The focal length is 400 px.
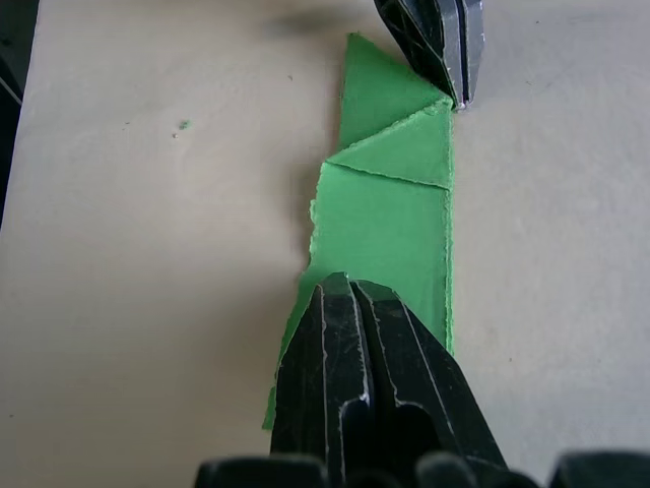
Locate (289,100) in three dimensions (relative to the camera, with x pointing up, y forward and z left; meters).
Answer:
(0.048, 0.135, 0.012)

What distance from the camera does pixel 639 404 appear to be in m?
0.090

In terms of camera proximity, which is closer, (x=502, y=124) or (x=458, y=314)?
(x=458, y=314)

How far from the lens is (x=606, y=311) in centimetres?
9.9

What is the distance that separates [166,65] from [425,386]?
139mm

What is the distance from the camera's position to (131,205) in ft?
0.391

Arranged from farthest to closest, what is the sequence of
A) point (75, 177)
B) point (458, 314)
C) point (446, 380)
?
point (75, 177)
point (458, 314)
point (446, 380)

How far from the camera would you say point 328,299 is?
84 mm

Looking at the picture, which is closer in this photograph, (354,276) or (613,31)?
(354,276)

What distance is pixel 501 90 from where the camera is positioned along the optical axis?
0.128m

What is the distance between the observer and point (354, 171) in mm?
122

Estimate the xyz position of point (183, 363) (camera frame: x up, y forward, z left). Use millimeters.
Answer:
(-31, 100, 36)

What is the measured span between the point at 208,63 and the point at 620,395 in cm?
15.8

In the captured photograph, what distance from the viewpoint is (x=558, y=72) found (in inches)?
5.16

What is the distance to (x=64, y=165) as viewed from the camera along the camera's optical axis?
12.5 cm

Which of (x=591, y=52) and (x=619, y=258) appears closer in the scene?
(x=619, y=258)

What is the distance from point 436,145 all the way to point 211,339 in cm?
8.6

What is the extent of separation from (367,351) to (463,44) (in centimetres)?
10.4

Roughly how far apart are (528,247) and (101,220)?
0.123 m

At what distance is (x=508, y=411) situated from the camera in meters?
0.091

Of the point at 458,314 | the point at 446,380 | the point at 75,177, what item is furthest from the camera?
the point at 75,177

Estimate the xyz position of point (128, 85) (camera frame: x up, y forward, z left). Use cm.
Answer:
(5.5, 13.9, 7.0)
